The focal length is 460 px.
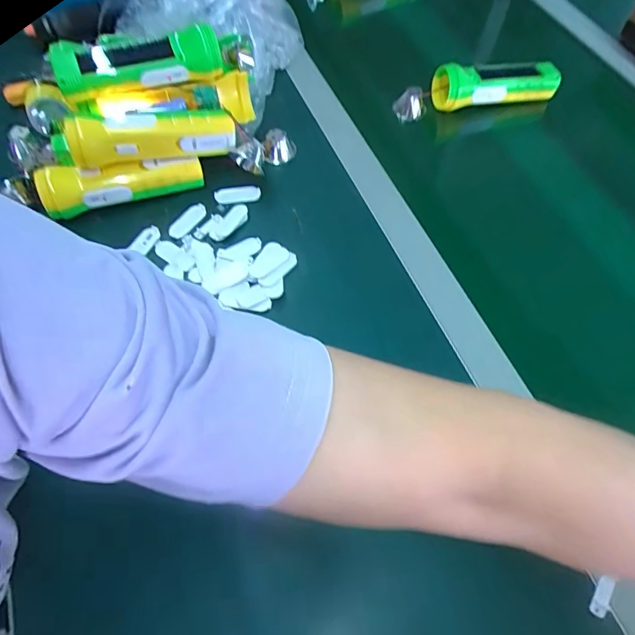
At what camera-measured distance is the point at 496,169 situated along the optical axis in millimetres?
1316

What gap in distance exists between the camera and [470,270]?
1.685m

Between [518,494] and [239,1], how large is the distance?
2.083 ft

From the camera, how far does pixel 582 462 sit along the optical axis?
0.597 feet

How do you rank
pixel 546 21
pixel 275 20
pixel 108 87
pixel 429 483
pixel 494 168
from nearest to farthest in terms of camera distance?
pixel 429 483 → pixel 108 87 → pixel 275 20 → pixel 546 21 → pixel 494 168

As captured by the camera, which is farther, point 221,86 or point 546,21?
point 546,21

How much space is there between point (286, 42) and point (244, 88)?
0.174m

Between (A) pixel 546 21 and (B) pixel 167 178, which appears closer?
(B) pixel 167 178

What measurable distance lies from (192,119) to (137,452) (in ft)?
1.351

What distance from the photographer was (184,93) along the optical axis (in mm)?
486

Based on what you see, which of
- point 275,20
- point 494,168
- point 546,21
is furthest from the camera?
point 494,168

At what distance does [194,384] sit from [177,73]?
436 millimetres

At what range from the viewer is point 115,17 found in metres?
0.630

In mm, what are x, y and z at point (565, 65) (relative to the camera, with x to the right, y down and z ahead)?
(548, -557, 1012)

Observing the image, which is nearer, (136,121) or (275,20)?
(136,121)

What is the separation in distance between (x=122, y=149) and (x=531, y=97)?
21.19 inches

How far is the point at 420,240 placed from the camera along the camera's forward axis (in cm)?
93.8

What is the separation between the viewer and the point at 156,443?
0.154 metres

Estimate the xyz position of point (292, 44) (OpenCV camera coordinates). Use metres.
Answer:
(-0.035, -0.390, 0.652)

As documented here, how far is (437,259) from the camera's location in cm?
96.5

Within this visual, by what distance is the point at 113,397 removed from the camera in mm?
144

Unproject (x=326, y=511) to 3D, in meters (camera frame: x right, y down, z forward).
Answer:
(0.004, 0.080, 0.188)

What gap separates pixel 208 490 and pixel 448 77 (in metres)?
0.602
